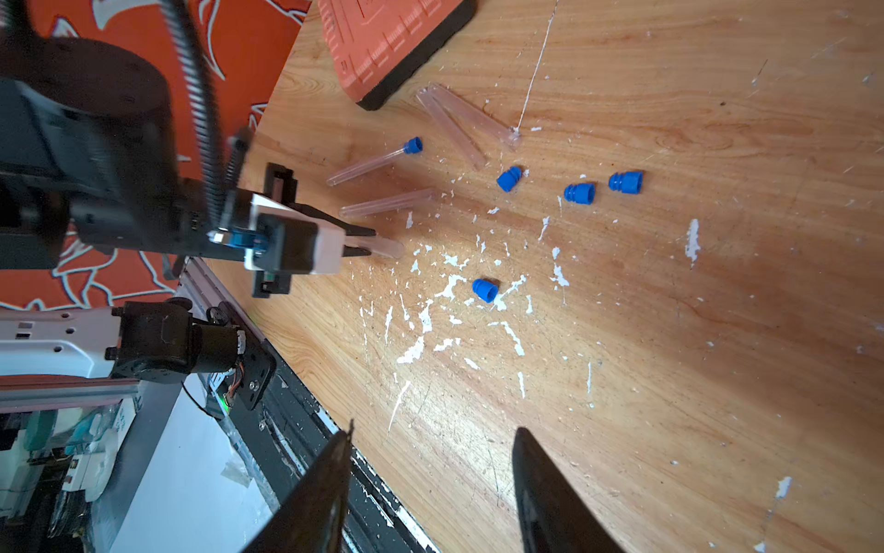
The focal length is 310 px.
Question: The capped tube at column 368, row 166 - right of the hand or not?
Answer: No

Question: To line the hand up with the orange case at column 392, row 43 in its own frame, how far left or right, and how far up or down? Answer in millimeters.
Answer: Left 51 millimeters, up 149 millimeters

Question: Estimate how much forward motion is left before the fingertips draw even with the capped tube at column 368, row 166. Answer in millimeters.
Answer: 371 millimeters

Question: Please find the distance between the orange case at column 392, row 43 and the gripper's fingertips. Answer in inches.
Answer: 16.3 inches

